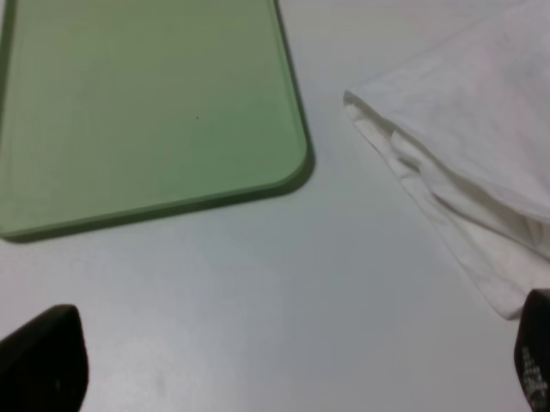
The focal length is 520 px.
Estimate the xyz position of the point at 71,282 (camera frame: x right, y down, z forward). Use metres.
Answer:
(-0.147, 0.052, 0.370)

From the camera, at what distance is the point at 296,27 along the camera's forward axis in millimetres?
473

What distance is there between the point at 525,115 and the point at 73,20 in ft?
1.324

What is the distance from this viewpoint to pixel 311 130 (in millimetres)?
419

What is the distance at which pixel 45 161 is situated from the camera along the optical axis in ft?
1.370

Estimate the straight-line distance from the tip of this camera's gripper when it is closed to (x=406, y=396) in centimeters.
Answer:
22.2

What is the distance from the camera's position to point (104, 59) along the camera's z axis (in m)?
0.464

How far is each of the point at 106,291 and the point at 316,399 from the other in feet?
0.528

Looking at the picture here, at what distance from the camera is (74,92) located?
449 millimetres

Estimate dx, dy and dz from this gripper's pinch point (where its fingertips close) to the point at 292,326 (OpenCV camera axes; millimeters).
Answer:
(5, 47, 218)

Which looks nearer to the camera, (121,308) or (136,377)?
(136,377)

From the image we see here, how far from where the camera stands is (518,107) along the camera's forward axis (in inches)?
15.60

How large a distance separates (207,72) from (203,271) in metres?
0.183

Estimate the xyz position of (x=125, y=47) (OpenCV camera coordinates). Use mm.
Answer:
(-138, -145, 470)

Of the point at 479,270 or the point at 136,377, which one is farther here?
the point at 479,270

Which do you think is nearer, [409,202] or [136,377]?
[136,377]

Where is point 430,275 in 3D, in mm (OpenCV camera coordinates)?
(101, 45, 351)

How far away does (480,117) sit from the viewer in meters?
0.395

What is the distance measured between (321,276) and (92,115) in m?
0.236

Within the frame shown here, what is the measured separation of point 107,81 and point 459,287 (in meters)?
0.329

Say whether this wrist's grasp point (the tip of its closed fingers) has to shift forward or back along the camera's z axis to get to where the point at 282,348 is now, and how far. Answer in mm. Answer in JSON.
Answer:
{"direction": "forward", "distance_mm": 212}

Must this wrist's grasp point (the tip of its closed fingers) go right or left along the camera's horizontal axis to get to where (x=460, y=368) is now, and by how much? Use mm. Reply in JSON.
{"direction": "right", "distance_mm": 107}

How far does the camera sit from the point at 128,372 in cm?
11.4

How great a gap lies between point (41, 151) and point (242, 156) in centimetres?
16.4

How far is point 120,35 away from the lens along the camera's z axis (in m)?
0.477
